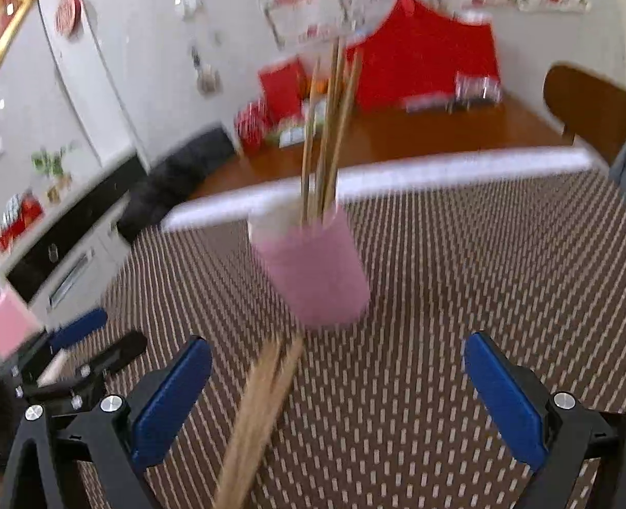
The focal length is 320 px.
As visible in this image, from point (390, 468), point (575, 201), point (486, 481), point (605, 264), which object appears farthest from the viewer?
point (575, 201)

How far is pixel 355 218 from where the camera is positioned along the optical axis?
416mm

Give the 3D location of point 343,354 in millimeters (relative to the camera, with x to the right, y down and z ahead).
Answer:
(25, 87, 266)

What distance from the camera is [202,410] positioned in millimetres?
265

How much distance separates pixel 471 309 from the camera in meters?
0.248

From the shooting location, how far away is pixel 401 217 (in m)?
0.384

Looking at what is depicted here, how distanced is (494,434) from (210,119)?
51.93 inches

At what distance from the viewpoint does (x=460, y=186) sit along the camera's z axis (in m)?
0.389

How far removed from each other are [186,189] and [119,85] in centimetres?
86.9

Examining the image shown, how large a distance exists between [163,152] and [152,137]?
0.310 ft

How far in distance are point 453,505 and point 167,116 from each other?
1487 mm

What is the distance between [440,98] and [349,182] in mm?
439

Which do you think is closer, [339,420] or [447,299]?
[339,420]

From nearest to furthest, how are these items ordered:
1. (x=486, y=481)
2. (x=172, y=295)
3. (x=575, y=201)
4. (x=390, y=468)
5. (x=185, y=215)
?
(x=486, y=481), (x=390, y=468), (x=575, y=201), (x=172, y=295), (x=185, y=215)

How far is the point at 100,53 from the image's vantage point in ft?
3.324

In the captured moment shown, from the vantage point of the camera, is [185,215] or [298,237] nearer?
[298,237]

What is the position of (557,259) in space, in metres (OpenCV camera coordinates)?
(0.236, 0.007, 0.243)

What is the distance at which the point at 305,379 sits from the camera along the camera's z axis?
0.259m

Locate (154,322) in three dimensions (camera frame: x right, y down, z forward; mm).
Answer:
(-218, 93, 392)

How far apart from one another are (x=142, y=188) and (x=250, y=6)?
710 mm

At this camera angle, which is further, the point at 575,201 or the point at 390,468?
the point at 575,201

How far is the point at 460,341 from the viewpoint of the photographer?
23.1 centimetres

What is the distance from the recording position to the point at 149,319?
40.3 centimetres
